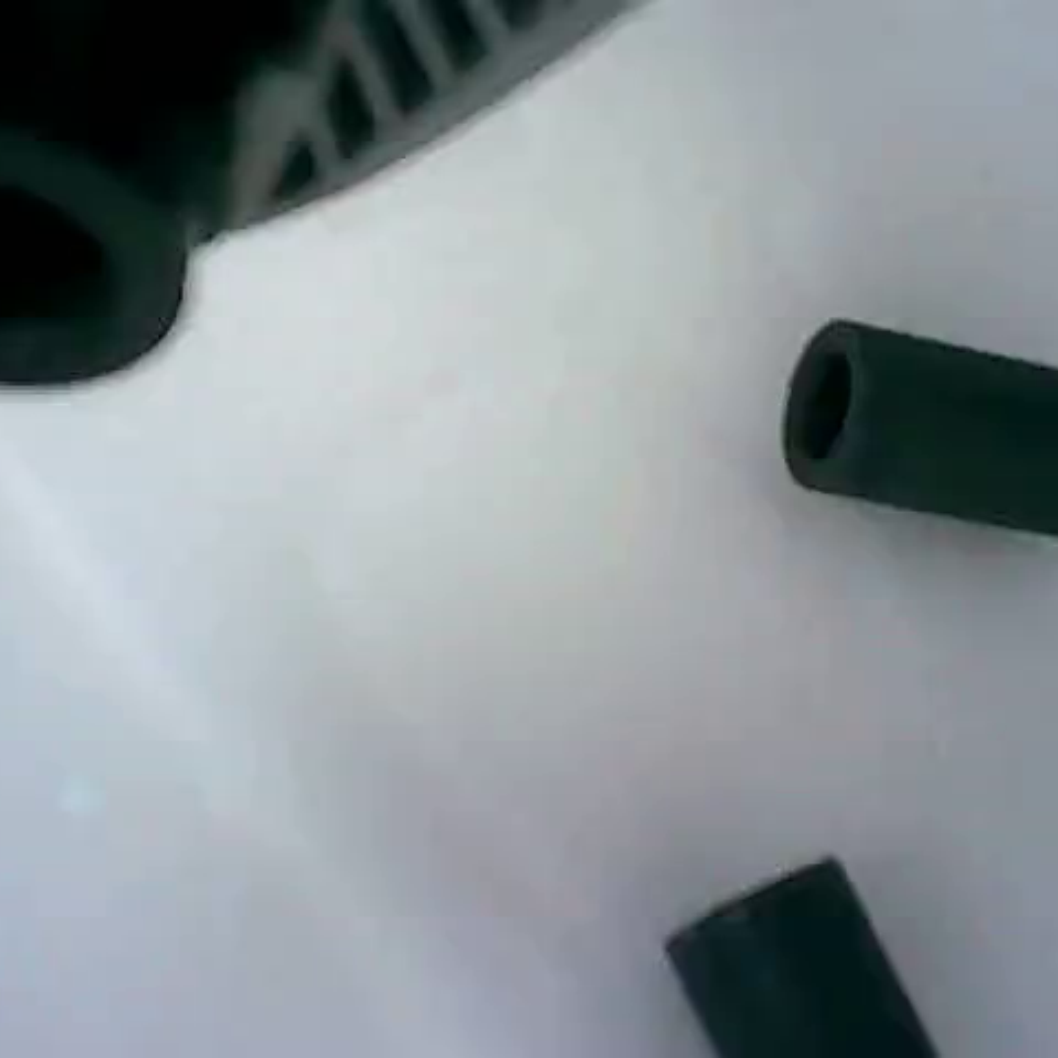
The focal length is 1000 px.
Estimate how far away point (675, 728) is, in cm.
11.3
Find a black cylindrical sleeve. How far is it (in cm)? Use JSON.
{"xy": [970, 430], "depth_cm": 10.9}
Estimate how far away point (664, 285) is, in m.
0.123
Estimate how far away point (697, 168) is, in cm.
12.8
